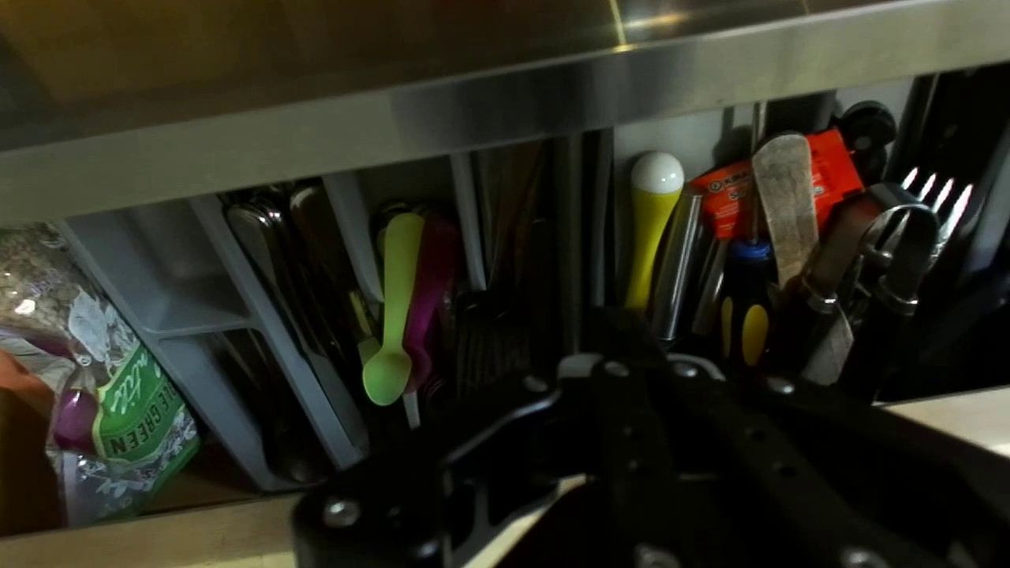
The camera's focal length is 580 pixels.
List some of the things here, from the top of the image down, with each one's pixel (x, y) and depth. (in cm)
1. red packet: [835, 176]; 29.2 cm
2. yellow handled tool: [657, 178]; 30.3 cm
3. metal fork: [954, 215]; 32.3 cm
4. purple plastic spoon: [437, 261]; 33.4 cm
5. gray cutlery tray: [177, 271]; 34.5 cm
6. metal tongs: [806, 319]; 33.2 cm
7. green plastic spoon: [386, 375]; 39.4 cm
8. green plastic food bag: [120, 427]; 31.7 cm

